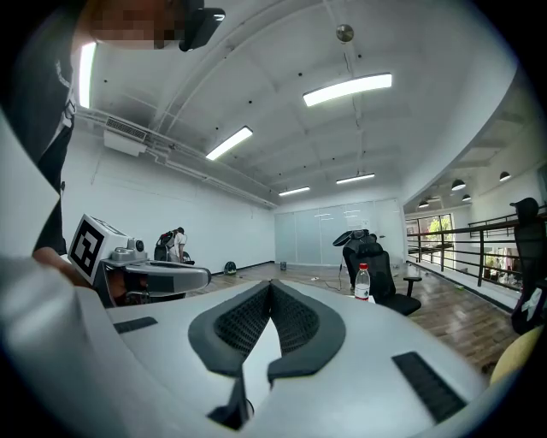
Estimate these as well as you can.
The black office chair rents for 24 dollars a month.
Question: Give the 3D distance separating the office chair @ (376, 257) and the spot at pixel (192, 162). Tell me briefly.
Answer: About 4.36 meters, straight-line.

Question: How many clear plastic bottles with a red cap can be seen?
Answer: There is one clear bottle with a red cap.

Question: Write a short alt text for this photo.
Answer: Gripper's view of a large white room with office chairs

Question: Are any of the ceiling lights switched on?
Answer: Yes, they are on.

Question: delta depth the spot at pixel (210, 200) vs the office chair @ (376, 257)? Tell me briefly.
Answer: by 2.60 meters

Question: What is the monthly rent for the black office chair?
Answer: The chair rents for 24 dollars a month.

